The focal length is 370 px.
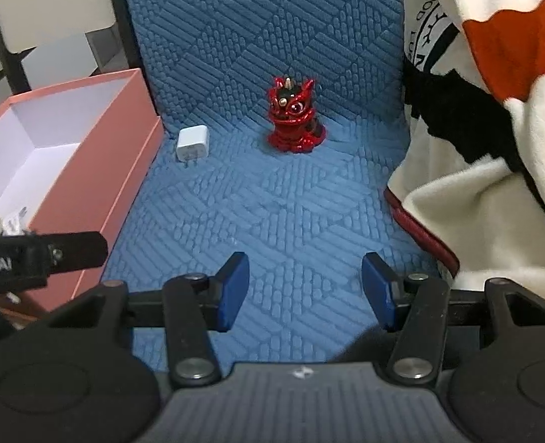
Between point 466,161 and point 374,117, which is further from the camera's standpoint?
point 374,117

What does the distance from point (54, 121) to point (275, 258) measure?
0.468 meters

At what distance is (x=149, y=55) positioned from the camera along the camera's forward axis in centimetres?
45.8

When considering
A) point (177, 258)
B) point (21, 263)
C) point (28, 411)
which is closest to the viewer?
point (28, 411)

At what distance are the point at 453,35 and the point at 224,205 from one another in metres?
0.321

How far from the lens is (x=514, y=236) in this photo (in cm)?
18.3

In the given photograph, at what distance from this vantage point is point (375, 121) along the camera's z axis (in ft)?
1.598

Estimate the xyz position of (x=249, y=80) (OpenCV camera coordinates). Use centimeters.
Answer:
(-3.3, -19.1, 48.1)

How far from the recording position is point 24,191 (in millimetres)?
524

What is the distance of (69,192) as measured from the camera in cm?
34.1

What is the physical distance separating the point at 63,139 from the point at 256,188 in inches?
15.58

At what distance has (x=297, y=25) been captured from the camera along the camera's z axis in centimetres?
41.4

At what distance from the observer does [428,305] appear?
0.080 meters

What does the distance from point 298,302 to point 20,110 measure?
0.580 metres

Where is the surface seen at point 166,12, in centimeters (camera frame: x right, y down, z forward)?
(-14.4, -26.6, 41.7)

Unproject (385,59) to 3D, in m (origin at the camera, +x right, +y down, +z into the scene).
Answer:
(0.141, -0.201, 0.419)

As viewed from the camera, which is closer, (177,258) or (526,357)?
(526,357)

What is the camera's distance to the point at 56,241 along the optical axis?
0.155 m

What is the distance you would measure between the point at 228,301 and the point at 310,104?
0.385m

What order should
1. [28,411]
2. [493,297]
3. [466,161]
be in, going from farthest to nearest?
[466,161]
[493,297]
[28,411]

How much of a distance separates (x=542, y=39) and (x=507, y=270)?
158mm

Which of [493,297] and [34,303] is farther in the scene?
[34,303]

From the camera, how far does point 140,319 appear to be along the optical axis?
0.298 ft
